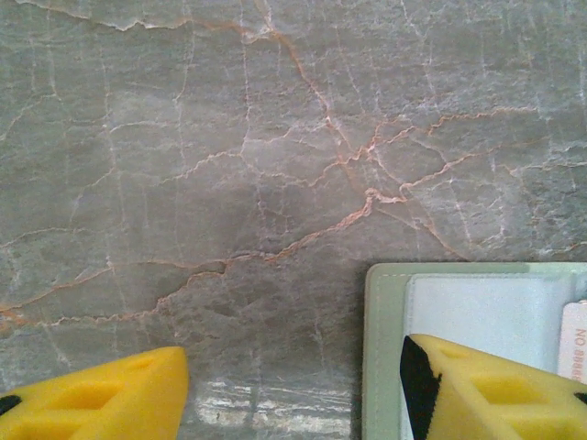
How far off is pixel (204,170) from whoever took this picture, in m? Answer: About 0.119 m from the camera.
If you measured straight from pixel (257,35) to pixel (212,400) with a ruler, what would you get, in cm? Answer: Estimated: 12.3 cm.
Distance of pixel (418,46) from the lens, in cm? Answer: I'd estimate 12.4 cm.
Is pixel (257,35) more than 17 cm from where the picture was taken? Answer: nope
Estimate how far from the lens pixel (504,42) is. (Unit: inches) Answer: 5.0 in.
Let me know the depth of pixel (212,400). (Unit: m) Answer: It's 0.120 m away.
